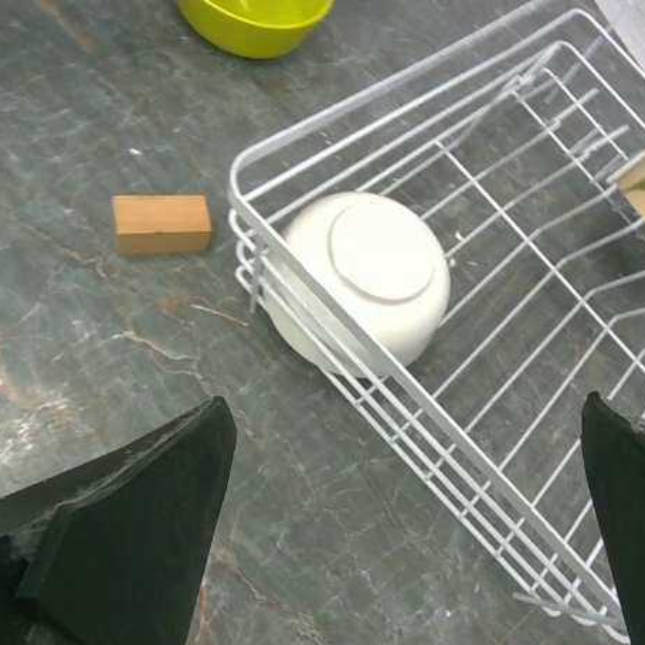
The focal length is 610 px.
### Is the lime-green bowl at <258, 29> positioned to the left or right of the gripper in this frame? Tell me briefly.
Left, I think.

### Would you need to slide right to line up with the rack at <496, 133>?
yes

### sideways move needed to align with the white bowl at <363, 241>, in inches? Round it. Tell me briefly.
Something like 1 in to the left.

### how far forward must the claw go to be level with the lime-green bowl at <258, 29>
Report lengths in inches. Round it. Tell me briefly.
Approx. 13 in.

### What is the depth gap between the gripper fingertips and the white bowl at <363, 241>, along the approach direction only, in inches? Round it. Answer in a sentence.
That'd be 7 in.

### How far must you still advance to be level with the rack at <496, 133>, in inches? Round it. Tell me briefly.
15 in forward.

